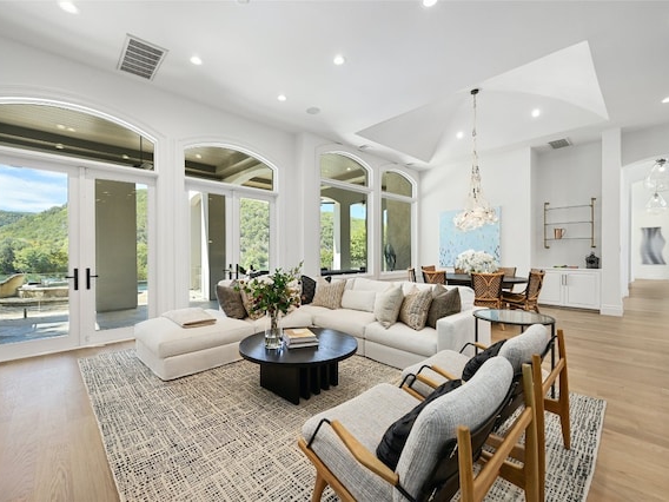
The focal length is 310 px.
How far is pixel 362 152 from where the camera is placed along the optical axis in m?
7.27

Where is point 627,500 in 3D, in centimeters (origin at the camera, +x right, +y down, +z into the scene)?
(156, 133, 171)

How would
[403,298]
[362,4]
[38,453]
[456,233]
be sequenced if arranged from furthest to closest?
[456,233], [403,298], [362,4], [38,453]

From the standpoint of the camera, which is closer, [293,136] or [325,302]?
[325,302]

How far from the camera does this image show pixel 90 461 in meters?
1.90

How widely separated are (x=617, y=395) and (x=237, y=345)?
3.71 metres

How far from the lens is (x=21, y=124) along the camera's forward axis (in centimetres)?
360

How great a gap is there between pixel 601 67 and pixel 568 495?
4.87 m

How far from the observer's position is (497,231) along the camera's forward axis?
7.61 meters

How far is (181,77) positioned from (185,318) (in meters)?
3.24

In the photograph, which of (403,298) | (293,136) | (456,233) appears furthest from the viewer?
(456,233)

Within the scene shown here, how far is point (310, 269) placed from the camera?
20.1 ft

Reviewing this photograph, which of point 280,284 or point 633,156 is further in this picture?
point 633,156

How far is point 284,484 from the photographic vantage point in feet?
5.71

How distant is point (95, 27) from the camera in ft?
10.5

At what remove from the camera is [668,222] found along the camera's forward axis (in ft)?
41.2

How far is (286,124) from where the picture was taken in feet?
18.8

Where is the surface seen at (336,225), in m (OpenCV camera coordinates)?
(0.03, -0.57, 7.02)

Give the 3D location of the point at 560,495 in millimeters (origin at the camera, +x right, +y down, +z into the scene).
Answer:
(1217, 1323, 1724)

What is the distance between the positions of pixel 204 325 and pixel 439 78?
434 cm

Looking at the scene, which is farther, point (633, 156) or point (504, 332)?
point (633, 156)

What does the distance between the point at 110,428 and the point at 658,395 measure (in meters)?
4.59

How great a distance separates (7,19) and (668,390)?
744cm
